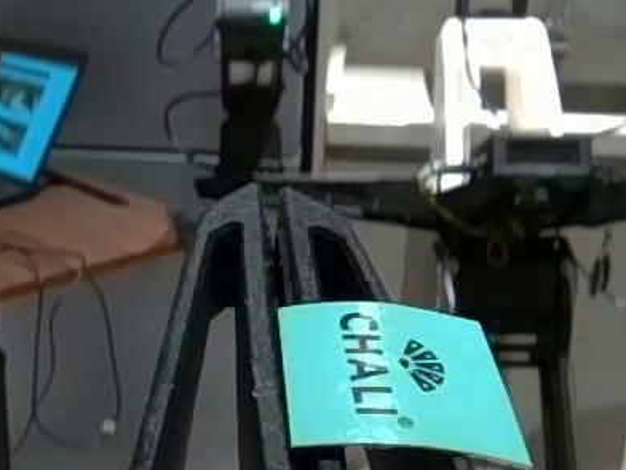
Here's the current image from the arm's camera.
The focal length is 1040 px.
> Next, the distance between point column 82, row 31 and point column 122, row 219. Give it in metres.
0.45 metres.
> I'm trying to figure out if point column 481, row 245 or point column 10, row 290 is closer to the camera. Which?
Point column 10, row 290.
> i need the depth for point column 438, row 152
Give it in metres.
1.45 metres.
> Is it point column 444, row 219 or point column 82, row 31 that's farther from the camera?
Point column 82, row 31.
> Quick check: how far is point column 444, row 219 from point column 481, row 245, in metres?
0.06 metres.
> please estimate depth for point column 122, row 219
Give it in metres.
1.30 metres.
